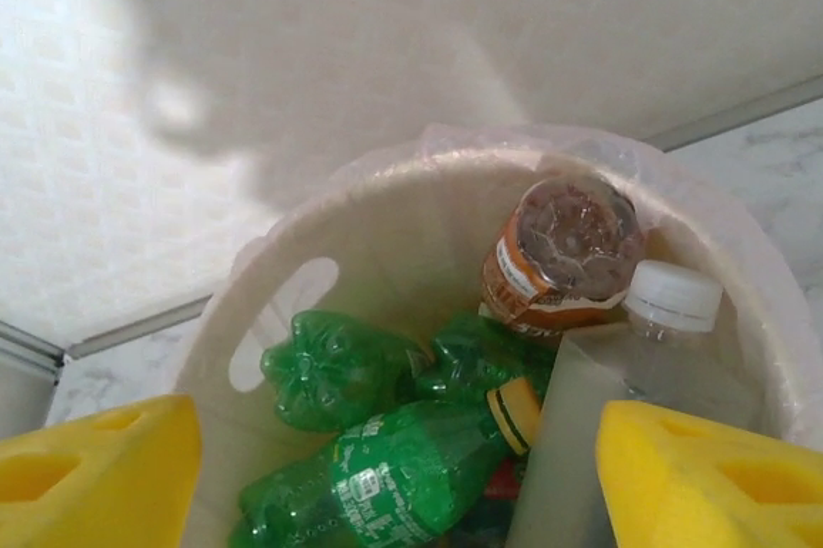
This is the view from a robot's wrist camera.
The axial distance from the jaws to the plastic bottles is 4 in.
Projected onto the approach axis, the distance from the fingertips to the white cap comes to 4 in.
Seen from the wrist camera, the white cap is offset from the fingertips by 4 in right.
